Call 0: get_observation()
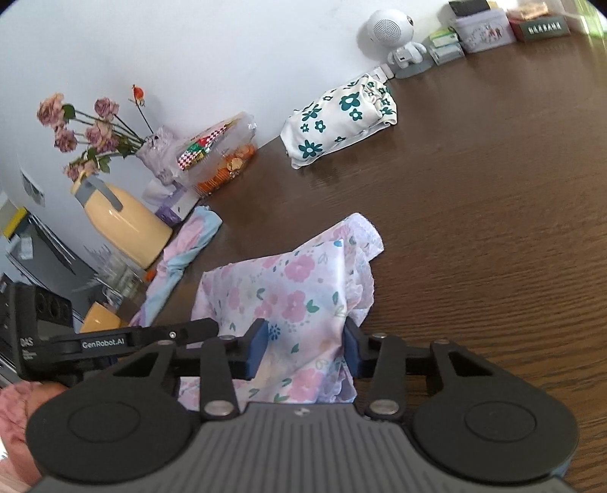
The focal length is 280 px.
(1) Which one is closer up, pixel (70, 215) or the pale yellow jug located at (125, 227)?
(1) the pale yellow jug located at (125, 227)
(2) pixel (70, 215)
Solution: (1)
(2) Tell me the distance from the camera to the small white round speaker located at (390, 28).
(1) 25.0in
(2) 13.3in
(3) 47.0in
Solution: (2)
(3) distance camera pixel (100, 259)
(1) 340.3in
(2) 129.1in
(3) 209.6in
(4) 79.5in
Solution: (4)
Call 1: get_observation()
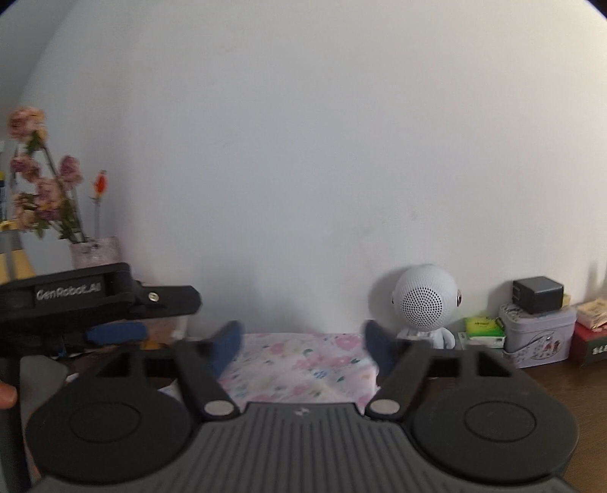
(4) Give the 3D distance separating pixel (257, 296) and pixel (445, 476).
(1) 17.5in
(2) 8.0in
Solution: (1)
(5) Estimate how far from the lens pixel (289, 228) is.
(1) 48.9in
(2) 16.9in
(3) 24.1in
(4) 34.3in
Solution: (2)
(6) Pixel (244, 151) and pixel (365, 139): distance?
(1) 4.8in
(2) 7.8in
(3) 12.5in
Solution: (2)
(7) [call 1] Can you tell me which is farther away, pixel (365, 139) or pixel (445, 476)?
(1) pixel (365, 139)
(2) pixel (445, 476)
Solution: (1)
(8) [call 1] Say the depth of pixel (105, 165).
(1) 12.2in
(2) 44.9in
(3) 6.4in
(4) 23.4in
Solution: (4)
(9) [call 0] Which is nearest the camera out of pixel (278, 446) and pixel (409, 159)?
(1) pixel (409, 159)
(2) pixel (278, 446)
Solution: (2)
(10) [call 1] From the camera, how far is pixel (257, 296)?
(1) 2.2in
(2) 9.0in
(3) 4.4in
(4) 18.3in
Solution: (4)
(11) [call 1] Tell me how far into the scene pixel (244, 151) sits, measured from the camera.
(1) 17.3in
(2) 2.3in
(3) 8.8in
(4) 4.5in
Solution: (1)
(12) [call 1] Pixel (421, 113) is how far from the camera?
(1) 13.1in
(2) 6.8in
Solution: (1)
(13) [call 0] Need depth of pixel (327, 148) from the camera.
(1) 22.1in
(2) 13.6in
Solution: (2)
